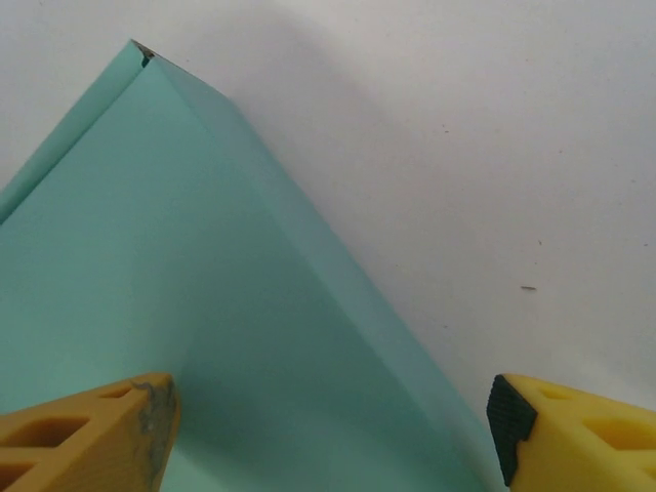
**How far does the camera sit from the point at (333, 417)?**
3.6 in.

**Distance of the point at (355, 199) from the lens?**
4.9 in.

**How far off is the point at (253, 135) from whoever took this picture?**
5.0 in.

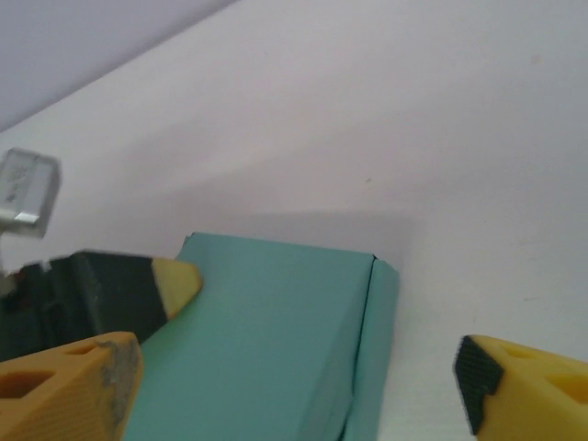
**How far does the camera sit from the point at (53, 170)?**
8.5 in.

**Distance of the point at (441, 130) from the lens?**
10.1 in.

**How far off is the point at (206, 194) from whoever took this picture?**
13.3 in.

